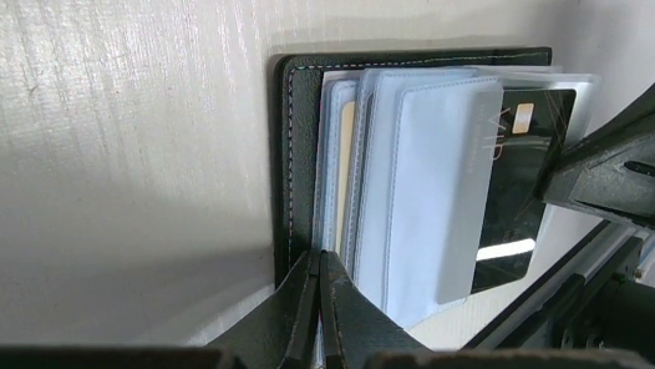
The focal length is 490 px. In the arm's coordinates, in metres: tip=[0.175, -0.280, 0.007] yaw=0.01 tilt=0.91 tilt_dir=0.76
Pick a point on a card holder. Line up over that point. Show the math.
Card holder: pixel (298, 72)
Going straight down, the gripper lands at: (309, 257)
Error right in the image ≈ -0.008 m
Error up in the image ≈ 0.056 m
Image right, in the arm's axes = (cos(yaw), sin(yaw)) = (cos(0.01), sin(0.01)) = (1.000, 0.010)
Image up, in the arm's axes = (-sin(yaw), cos(yaw)) = (-0.010, 1.000)
Move = error right · image right + error up · image up = -0.008 · (1.000, 0.010) + 0.056 · (-0.010, 1.000) = (-0.009, 0.056) m
New position = tip + move = (0.175, -0.280) + (-0.009, 0.056) = (0.166, -0.224) m
Distance to move = √((-0.009)² + 0.056²) = 0.057 m
Lined up already (within 0.02 m)? 0.057 ≥ 0.02, so no
